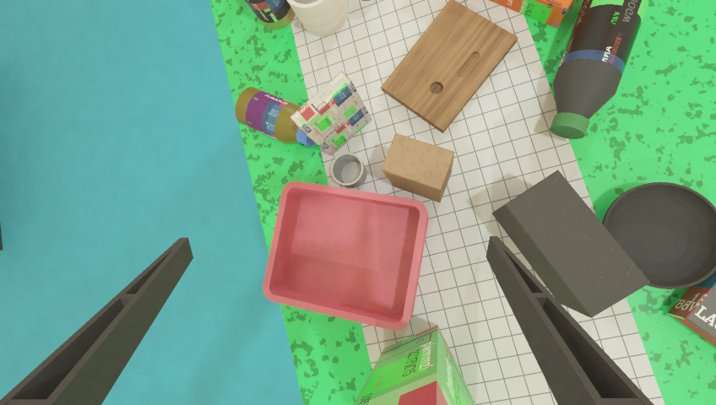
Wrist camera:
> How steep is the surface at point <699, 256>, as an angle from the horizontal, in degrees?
around 38 degrees
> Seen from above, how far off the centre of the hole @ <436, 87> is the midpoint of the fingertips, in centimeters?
around 17.4 centimetres
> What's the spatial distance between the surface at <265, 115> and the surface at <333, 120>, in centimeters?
around 8.9 centimetres
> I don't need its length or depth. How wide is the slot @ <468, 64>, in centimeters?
around 0.8 centimetres
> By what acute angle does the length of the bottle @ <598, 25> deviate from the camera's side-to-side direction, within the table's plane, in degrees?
around 68 degrees
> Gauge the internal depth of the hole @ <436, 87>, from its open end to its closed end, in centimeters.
around 0.7 centimetres
